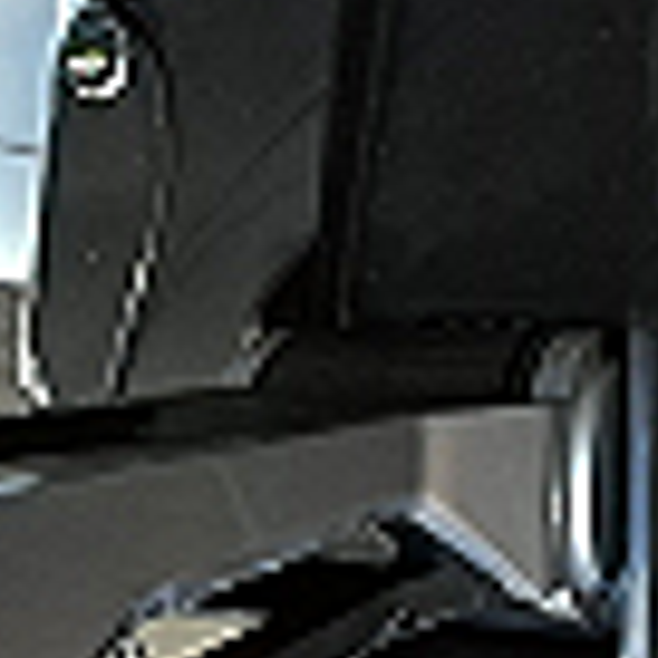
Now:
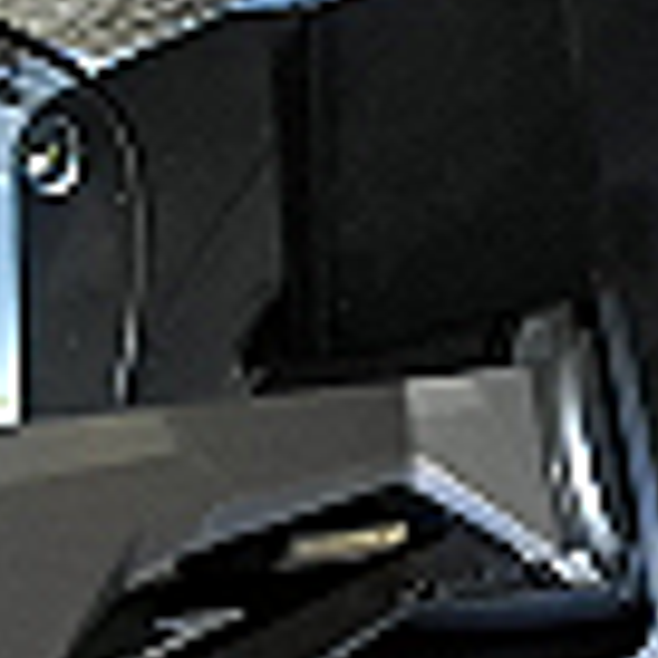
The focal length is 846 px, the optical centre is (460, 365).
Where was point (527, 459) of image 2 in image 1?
[528, 500]
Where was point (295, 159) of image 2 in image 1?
[347, 114]
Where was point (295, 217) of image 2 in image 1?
[337, 175]
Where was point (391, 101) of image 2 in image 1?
[456, 72]
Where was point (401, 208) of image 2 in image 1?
[446, 186]
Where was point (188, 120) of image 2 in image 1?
[245, 51]
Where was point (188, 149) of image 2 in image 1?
[240, 82]
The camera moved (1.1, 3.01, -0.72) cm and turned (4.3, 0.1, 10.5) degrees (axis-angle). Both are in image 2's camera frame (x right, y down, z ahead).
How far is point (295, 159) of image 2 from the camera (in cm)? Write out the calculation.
Same point in image 1: (347, 114)
Lens distortion: small
Without the rotation = (347, 114) rotated by (-4.3, -0.1, -10.5) degrees = (310, 206)
Disparity in y = 206 − 159 = 47 px
Pixels from centre = 206 − 365 = -159 px
Depth = (focal length × move down − pixels from centre × move ahead) ÷ disparity = (846 × 3.01 − (-159) × (-0.72)) ÷ 47 = (2546.46 − 114.48) ÷ 47 = 2431.98 ÷ 47 = 51.7 cm
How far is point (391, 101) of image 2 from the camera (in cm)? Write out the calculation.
Same point in image 1: (456, 72)
Lens distortion: small
Without the rotation = (456, 72) rotated by (-4.3, -0.1, -10.5) degrees = (408, 147)
Disparity in y = 147 − 101 = 46 px
Pixels from centre = 147 − 365 = -218 px
Depth = (focal length × move down − pixels from centre × move ahead) ÷ disparity = (846 × 3.01 − (-218) × (-0.72)) ÷ 46 = (2546.46 − 156.96) ÷ 46 = 2389.5 ÷ 46 = 51.9 cm
